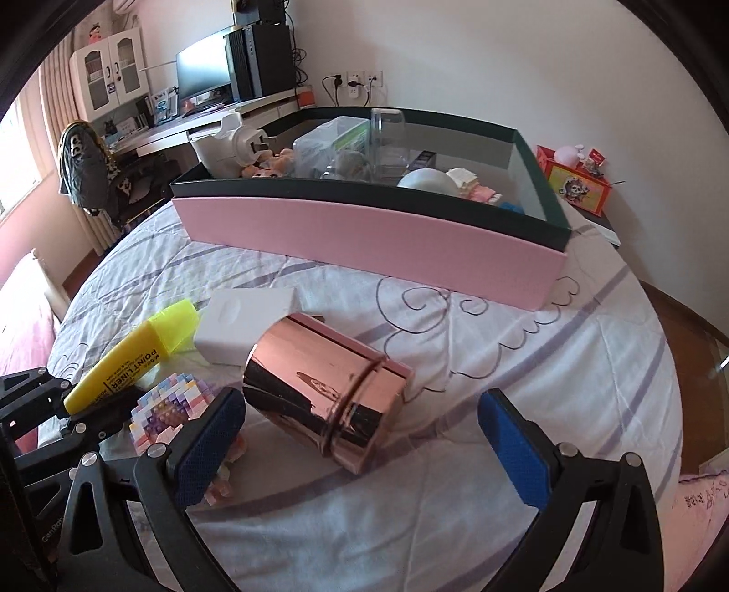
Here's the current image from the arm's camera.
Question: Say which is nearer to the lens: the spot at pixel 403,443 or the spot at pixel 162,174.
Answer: The spot at pixel 403,443.

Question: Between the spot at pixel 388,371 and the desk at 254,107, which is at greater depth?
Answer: The desk at 254,107.

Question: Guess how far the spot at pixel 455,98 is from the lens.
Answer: About 890 millimetres.

